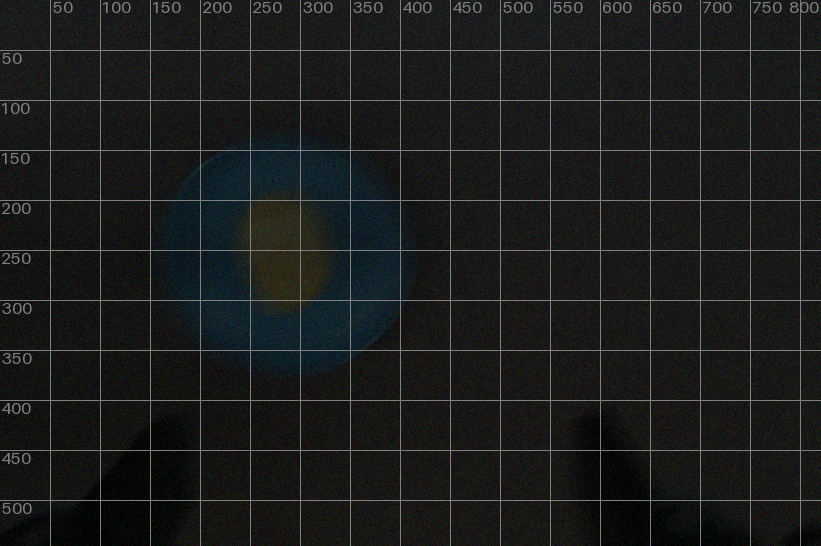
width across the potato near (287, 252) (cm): 6
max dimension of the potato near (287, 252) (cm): 9
